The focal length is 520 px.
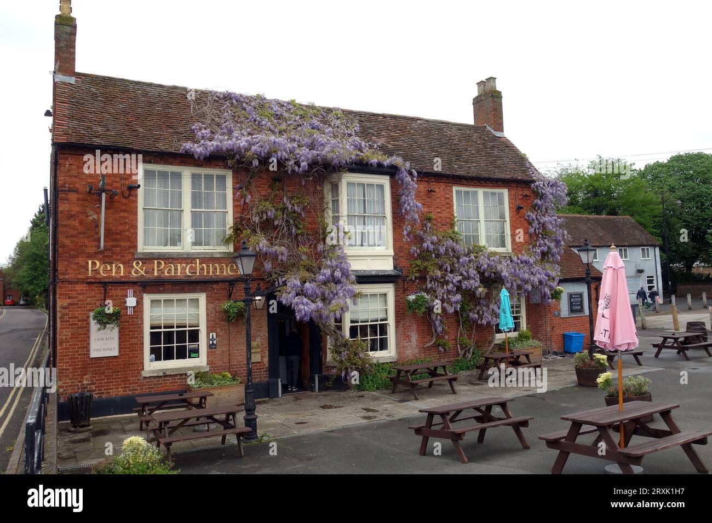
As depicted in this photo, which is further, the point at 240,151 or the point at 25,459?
the point at 240,151

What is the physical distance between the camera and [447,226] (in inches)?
669

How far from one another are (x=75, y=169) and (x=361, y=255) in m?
7.74

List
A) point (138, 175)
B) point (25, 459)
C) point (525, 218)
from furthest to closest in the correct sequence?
point (525, 218) → point (138, 175) → point (25, 459)

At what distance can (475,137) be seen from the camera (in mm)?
20062

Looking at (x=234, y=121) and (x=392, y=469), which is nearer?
(x=392, y=469)

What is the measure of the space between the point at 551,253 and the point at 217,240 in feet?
39.2

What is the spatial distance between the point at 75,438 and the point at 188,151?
7187mm

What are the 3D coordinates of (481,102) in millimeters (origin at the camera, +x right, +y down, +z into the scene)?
(5175, -6573, 21344)

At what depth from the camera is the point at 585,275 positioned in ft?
65.7

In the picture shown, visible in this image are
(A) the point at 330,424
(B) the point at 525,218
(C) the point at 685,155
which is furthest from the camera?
(C) the point at 685,155

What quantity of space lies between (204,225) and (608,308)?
10107 millimetres

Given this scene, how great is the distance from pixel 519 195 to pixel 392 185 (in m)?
5.39

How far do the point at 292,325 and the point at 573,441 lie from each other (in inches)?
391

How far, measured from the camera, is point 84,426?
11273mm

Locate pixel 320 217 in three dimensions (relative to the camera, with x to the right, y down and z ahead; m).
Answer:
(-1.02, -1.27, 14.99)

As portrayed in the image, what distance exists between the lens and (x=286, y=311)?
14.8 meters

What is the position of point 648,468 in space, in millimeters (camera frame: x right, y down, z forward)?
(4040, 2866, 7168)

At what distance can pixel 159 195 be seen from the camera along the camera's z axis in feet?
43.7

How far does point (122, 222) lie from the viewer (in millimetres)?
12688

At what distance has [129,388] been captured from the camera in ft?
40.8

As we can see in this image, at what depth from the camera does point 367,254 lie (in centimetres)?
1545
